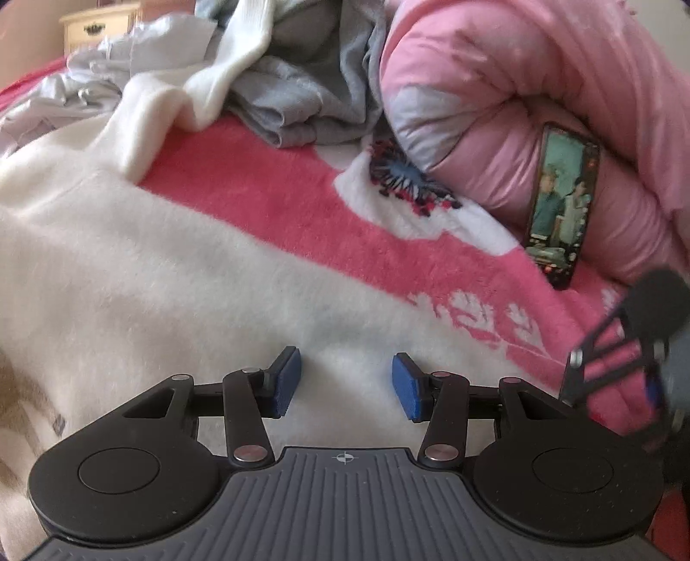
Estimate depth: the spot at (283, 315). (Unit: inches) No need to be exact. 6 in.
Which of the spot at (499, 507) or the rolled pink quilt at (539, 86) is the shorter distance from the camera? The spot at (499, 507).
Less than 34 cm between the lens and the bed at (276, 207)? Yes.
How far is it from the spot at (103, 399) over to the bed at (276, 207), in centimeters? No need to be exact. 15 cm.
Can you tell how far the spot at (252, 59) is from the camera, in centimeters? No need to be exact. 25 cm.
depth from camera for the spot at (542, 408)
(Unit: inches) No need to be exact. 3 in.
